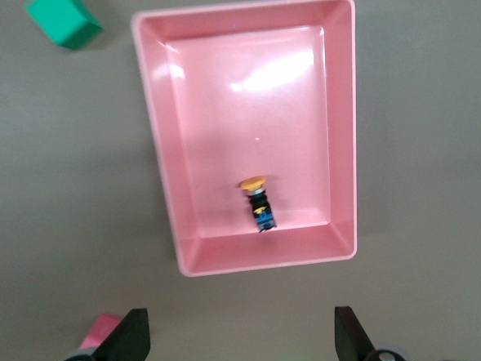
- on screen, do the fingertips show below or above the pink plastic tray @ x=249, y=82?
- below
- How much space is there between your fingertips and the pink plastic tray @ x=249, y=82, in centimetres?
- ~36.5 cm
